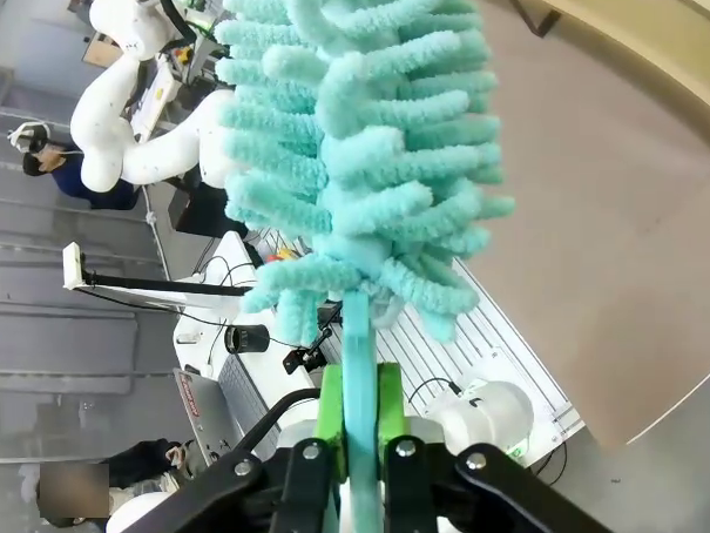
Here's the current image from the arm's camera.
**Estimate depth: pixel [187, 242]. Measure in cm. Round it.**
Roughly 356 cm.

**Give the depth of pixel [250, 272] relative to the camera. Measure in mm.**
1233 mm.

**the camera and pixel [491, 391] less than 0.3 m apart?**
no

